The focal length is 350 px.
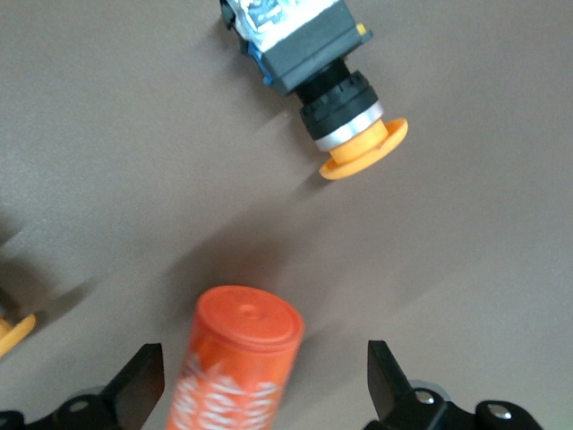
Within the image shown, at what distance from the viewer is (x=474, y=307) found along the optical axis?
196 millimetres

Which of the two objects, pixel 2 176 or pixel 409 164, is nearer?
pixel 2 176

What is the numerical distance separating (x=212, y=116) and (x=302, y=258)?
7.6 cm

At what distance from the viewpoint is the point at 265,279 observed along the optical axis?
0.167 meters

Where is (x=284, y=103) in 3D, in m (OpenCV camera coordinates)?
(-0.002, -0.049, 0.147)

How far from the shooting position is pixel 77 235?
0.146 meters

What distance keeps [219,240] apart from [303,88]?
75 millimetres

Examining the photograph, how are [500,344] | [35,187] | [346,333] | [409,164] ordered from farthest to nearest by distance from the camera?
[500,344], [346,333], [409,164], [35,187]

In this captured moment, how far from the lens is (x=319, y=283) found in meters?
0.173

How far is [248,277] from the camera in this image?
165 mm

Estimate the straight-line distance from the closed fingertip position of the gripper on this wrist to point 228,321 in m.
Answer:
0.043

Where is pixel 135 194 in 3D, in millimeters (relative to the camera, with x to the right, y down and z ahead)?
(-65, -10, 146)

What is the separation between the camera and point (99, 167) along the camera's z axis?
14.0 centimetres

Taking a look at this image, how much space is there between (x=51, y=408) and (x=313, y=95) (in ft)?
0.616

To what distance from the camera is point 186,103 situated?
140 millimetres

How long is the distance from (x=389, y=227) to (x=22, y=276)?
166 millimetres

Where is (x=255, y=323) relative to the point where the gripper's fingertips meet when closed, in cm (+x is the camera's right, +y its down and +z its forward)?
(-0.3, -2.2, -3.0)

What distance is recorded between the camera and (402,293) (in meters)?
0.184

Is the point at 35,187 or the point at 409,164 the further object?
the point at 409,164

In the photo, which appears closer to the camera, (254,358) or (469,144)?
(254,358)

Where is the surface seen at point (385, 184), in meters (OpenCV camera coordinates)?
(0.046, -0.016, 0.165)

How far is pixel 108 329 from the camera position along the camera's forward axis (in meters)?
0.160

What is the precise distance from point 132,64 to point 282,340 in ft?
0.394

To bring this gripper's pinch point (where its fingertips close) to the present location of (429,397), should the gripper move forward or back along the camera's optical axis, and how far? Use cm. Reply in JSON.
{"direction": "back", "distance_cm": 6.1}

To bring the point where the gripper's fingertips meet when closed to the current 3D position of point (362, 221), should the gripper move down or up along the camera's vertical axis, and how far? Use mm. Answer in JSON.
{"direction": "up", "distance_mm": 61}

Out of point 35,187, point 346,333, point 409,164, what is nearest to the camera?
point 35,187

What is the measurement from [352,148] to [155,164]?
0.264ft
